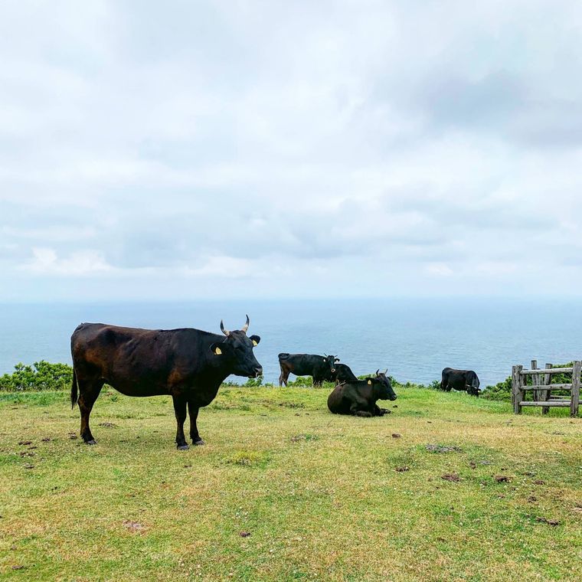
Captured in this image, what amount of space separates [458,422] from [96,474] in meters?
9.87

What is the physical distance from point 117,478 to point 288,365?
22.3 m

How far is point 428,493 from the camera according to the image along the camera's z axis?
23.1 feet

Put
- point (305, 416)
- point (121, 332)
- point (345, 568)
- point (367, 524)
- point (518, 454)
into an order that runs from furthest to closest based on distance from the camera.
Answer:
point (305, 416)
point (121, 332)
point (518, 454)
point (367, 524)
point (345, 568)

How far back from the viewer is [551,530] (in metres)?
5.91

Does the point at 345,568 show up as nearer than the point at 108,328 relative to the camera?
Yes

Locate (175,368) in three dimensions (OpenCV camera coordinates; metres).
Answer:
(-2.37, 1.60, 10.09)

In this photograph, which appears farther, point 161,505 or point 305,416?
point 305,416

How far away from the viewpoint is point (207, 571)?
5.10m

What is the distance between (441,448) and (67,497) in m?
6.43

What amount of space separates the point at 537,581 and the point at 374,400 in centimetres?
1062

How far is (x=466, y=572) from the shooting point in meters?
5.04

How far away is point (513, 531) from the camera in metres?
5.91

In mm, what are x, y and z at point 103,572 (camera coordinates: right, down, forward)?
(-1934, 2908, 5066)

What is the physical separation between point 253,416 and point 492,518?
30.1 feet

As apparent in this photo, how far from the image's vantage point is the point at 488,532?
588cm

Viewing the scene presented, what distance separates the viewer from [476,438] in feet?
34.0

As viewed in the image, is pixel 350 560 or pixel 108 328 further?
pixel 108 328

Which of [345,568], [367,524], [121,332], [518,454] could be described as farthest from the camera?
[121,332]

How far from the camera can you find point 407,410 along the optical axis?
16.4 m

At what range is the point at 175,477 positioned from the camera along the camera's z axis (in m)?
7.82

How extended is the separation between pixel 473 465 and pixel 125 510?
218 inches

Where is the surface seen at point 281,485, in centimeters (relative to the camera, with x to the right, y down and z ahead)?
(-14, 294, 739)
